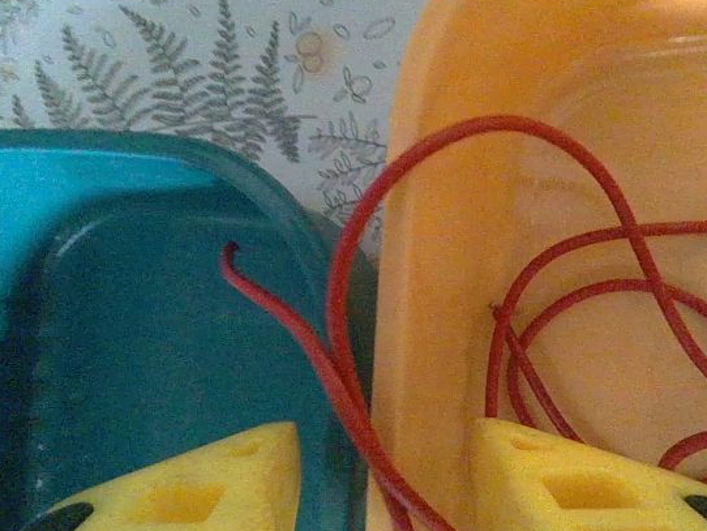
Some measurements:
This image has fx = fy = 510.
Input: What direction, left or right, puts the gripper in line with the orange tray located at (688,69)?
Output: right
Input: In the approach direction, what's the distance between the fingertips and the teal tray located at (127,317) in mm? A rough figure will do.
Output: 90
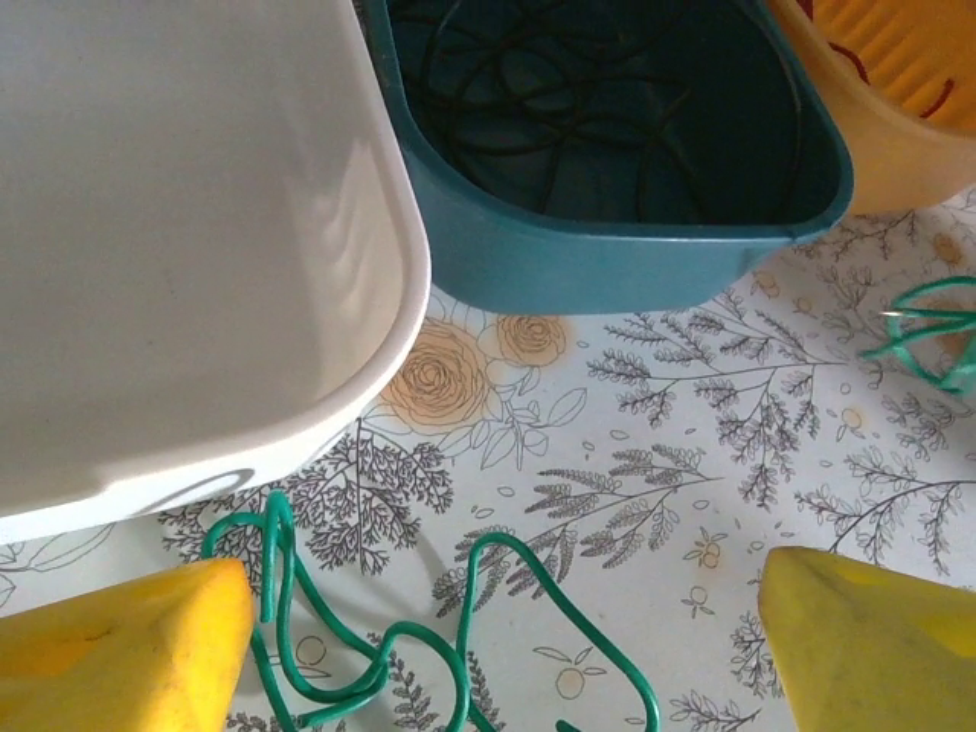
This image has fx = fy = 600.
Input: What direction, left or right, puts the gripper in line with the basket located at (900,138)?
Output: right
Input: In the approach direction, what's the distance between the fingertips and the basket located at (900,138) in mm? A rough figure will do.
Output: 179
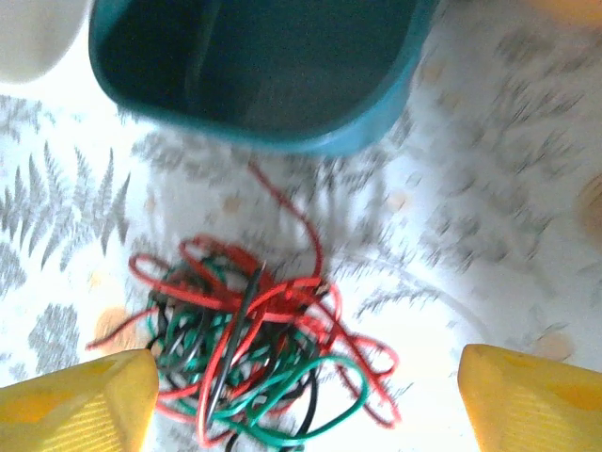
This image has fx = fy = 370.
Input: What direction, left or right, puts the gripper in line with the knot located at (254,358)?
Output: left
Input: In the approach direction, what's the distance between the fingertips and the knot located at (254,358) in mm? A rough figure will do.
Output: 53
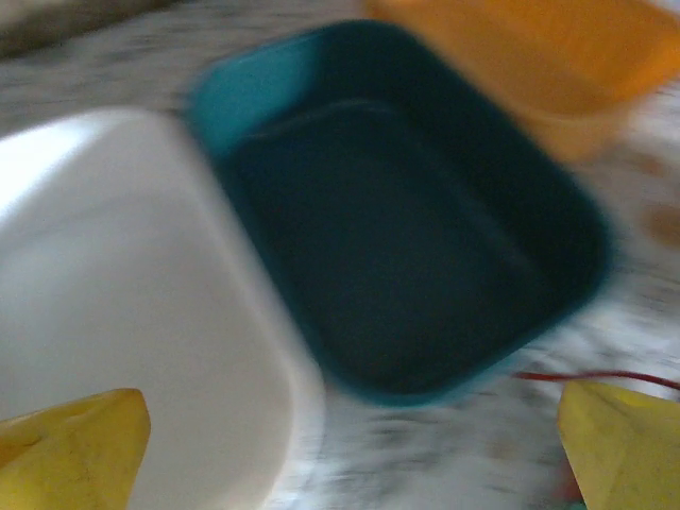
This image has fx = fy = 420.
Input: What direction, left or right, puts the gripper in line with the white tray located at (117,287)?
Output: left
Input: In the approach direction, what's the distance between the fingertips and the white tray located at (117,287) in mm? A rough figure will do.
Output: 148
